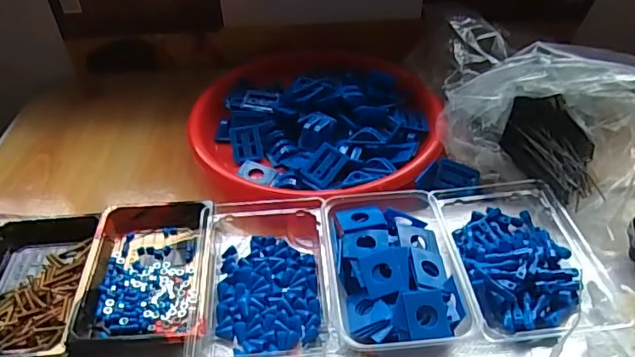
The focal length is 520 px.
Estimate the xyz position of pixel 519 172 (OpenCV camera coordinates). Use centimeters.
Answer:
(21.1, -0.6, 54.8)

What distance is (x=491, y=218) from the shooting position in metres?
0.521

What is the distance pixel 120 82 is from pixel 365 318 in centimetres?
54.3

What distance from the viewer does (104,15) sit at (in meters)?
0.756

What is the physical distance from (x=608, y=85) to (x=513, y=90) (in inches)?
3.67

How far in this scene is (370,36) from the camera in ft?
2.667

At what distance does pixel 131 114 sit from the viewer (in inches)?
28.19

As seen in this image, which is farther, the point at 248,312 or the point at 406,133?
the point at 406,133

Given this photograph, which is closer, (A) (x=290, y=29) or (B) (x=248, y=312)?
(B) (x=248, y=312)

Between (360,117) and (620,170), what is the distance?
281 mm

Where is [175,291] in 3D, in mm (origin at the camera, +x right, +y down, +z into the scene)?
(-129, 103, 475)

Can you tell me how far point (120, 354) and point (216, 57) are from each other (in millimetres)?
486

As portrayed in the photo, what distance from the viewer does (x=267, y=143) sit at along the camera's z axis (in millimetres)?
627

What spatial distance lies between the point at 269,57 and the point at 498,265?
0.489 meters

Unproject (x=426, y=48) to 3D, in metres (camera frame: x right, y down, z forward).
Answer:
(0.149, -0.178, 0.714)

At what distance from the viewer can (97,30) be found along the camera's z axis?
0.766 m

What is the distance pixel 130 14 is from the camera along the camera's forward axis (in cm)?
75.8

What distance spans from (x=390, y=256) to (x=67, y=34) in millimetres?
597

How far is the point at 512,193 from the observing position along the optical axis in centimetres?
54.7

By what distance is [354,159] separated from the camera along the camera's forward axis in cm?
56.9

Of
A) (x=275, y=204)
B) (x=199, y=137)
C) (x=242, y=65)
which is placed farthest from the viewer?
(x=242, y=65)

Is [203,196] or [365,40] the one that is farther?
[365,40]

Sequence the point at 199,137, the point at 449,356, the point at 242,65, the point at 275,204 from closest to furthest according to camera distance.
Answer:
the point at 449,356 → the point at 275,204 → the point at 199,137 → the point at 242,65
